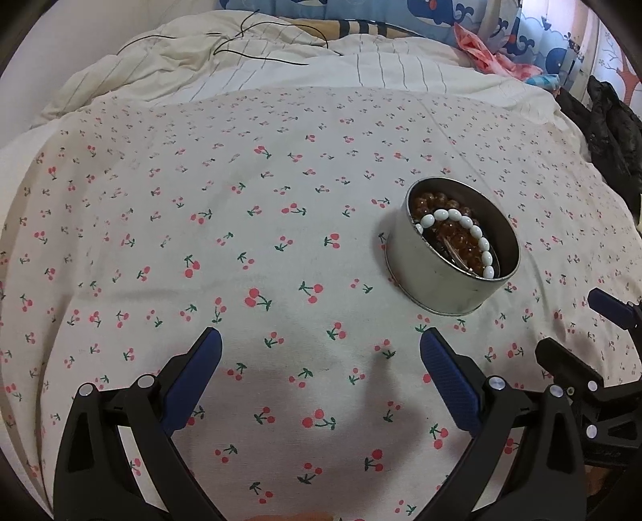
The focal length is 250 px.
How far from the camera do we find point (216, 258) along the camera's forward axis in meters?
0.171

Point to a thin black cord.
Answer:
(265, 58)

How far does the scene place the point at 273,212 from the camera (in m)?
0.193

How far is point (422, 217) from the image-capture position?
161 mm

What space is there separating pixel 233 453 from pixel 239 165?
234 millimetres

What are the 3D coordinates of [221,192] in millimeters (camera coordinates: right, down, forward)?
(-86, -60, 200)

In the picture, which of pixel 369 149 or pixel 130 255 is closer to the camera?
pixel 130 255

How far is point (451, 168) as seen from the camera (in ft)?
0.804

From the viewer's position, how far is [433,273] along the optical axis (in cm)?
13.7

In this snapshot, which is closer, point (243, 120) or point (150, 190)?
point (150, 190)

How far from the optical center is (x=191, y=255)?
0.172 m

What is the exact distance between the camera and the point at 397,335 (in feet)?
0.476

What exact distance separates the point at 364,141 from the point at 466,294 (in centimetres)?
21.3

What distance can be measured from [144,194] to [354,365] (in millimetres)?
237

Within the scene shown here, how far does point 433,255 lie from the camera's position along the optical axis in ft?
0.425

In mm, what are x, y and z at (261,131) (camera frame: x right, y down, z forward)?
(-67, -153, 257)

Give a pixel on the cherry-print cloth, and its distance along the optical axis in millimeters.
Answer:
[240,240], 179 millimeters

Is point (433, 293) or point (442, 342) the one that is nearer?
point (442, 342)

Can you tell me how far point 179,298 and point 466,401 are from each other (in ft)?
0.583
